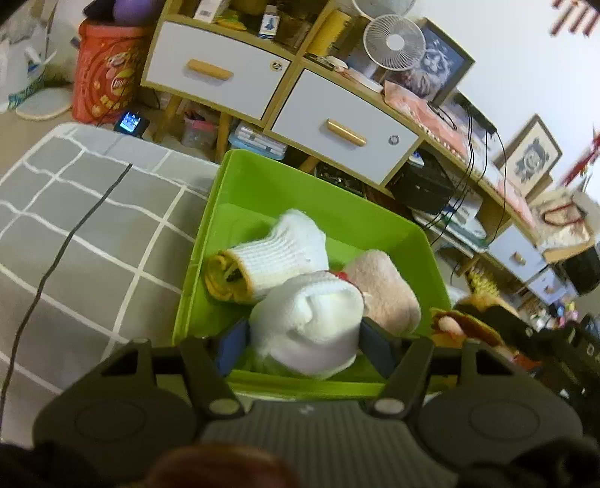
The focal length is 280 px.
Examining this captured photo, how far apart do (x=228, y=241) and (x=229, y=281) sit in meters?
0.07

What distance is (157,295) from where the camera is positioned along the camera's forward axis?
18.7 cm

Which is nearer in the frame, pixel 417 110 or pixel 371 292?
pixel 371 292

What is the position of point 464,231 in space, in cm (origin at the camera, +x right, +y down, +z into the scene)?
(57.0, -9.8, 89.1)

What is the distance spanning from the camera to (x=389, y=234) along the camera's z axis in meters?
0.34

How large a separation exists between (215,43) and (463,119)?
886mm

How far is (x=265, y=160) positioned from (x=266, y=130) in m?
0.51

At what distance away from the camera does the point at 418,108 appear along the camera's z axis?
0.69 metres

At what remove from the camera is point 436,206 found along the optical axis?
0.81m

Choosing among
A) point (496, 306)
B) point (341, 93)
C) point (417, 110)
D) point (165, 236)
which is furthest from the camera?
point (417, 110)

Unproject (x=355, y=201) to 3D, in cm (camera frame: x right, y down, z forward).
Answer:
(5.4, -6.4, 30.2)

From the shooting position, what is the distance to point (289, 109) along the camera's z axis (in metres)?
0.65

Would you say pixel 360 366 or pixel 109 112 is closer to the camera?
pixel 360 366

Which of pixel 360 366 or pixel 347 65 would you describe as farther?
pixel 347 65

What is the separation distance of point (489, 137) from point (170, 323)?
3.974 ft

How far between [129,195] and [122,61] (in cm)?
73.9

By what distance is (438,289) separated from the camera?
0.929ft

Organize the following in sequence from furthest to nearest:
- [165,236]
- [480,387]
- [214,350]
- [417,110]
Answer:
[417,110]
[165,236]
[214,350]
[480,387]

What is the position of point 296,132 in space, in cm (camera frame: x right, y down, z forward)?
(-2.7, -33.7, 69.8)

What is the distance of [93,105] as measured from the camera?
1.956 feet

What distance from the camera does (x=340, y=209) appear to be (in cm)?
30.7

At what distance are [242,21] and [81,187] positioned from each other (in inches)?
26.11

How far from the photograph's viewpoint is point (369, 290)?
0.738ft
